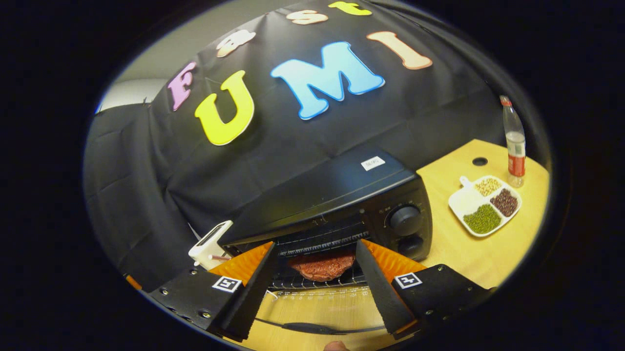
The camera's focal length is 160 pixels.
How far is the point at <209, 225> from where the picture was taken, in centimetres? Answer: About 70.2 cm from the camera.
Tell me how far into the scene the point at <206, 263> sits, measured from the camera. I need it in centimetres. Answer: Around 29.7 cm.
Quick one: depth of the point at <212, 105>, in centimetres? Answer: It's about 50.2 cm away.
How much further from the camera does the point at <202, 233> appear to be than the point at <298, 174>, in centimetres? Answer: 15.1 cm more distance.
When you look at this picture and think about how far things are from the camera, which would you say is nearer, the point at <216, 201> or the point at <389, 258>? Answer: It's the point at <389, 258>.
